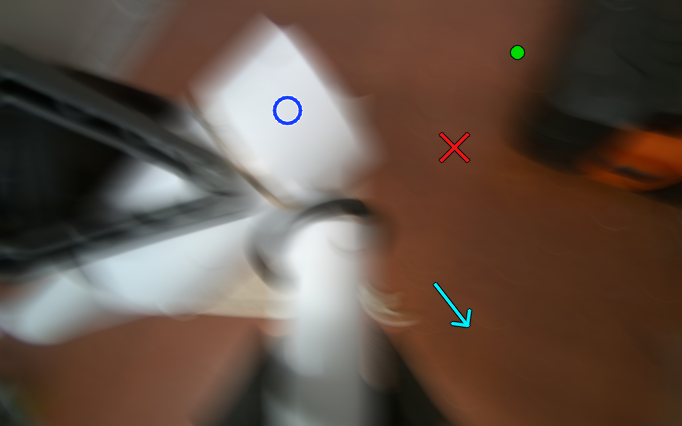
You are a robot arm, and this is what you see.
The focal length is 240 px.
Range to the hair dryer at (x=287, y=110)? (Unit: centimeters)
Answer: ~8.9cm.
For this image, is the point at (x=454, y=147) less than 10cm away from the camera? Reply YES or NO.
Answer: NO.
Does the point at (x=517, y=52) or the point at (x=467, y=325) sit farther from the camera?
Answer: The point at (x=517, y=52).
